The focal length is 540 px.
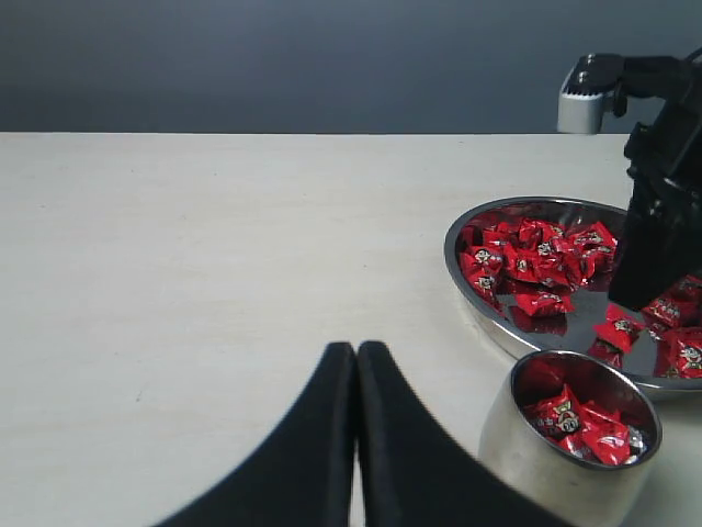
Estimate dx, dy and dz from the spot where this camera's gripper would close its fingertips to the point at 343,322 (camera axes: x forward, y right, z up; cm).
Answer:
(29.9, -0.6, -3.3)

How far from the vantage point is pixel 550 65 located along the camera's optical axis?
95.5 cm

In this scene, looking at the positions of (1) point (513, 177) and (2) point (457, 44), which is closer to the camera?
(1) point (513, 177)

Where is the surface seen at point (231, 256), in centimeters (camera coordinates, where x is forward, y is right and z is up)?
(47.7, -10.3, -1.5)

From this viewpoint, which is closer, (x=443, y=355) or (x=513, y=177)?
(x=443, y=355)

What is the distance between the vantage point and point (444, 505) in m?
0.061

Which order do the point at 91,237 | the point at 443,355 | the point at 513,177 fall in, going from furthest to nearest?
the point at 513,177, the point at 91,237, the point at 443,355

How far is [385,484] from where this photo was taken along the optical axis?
0.066 meters

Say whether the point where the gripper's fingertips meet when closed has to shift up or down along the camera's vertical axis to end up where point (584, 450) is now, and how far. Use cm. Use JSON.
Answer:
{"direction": "down", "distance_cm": 8.2}

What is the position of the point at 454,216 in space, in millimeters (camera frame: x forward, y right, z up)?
(574, 112, 24)

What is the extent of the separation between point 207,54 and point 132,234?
16.77 inches

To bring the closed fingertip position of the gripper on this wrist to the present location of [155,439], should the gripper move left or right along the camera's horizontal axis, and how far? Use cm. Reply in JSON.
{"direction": "left", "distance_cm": 11.4}

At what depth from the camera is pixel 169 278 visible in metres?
0.443

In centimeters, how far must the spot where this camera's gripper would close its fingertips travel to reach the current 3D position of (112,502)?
22.9

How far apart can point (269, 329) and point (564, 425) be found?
20.8 cm

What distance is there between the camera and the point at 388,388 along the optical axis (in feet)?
0.305

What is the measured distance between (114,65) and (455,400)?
70.8 centimetres

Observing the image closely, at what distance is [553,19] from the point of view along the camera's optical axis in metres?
0.909

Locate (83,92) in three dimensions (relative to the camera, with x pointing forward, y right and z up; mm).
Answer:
(820, -399, 220)

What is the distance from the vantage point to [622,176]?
27.51 inches

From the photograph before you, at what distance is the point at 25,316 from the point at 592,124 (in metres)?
0.403

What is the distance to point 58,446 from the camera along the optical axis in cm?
30.4

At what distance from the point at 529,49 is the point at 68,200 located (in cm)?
76.1

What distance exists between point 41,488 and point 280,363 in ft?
0.495

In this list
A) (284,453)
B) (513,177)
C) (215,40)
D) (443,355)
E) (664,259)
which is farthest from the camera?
(215,40)

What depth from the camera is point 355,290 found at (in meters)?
0.452

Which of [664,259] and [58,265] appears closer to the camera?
[664,259]
